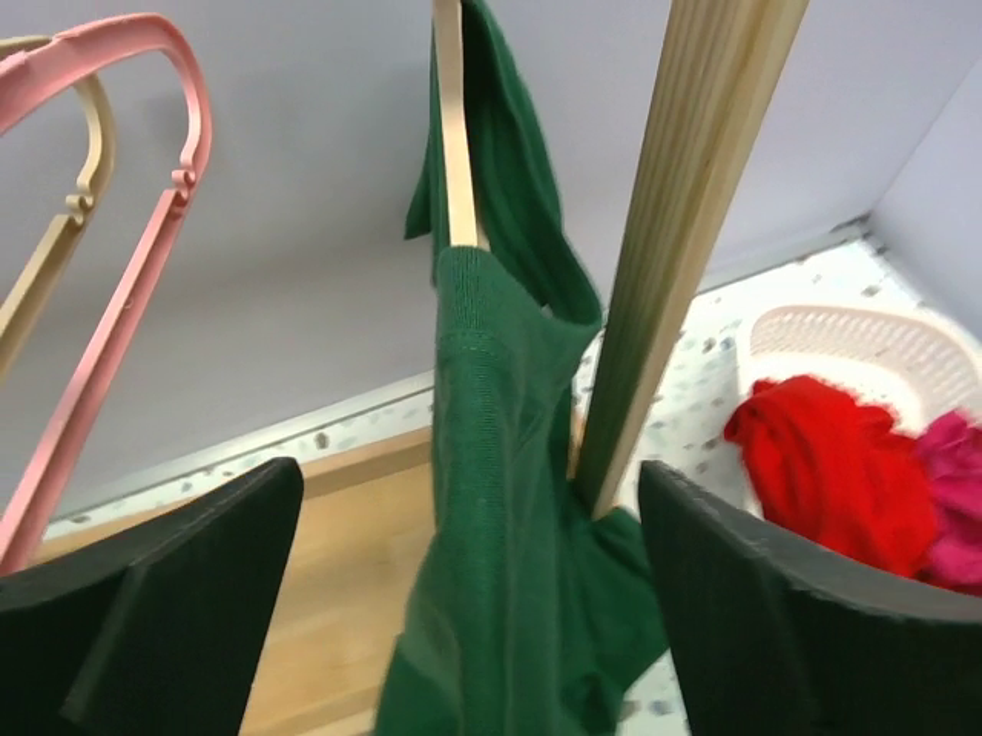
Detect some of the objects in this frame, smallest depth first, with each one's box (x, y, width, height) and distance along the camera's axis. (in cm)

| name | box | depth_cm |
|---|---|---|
| beige plastic hanger | [577, 0, 232, 517] | 18.7 |
| pink plastic hanger | [0, 14, 212, 559] | 22.7 |
| beige plastic hanger | [0, 37, 115, 345] | 27.1 |
| red cloth | [724, 376, 214, 202] | 45.0 |
| white plastic basket | [735, 304, 247, 130] | 63.7 |

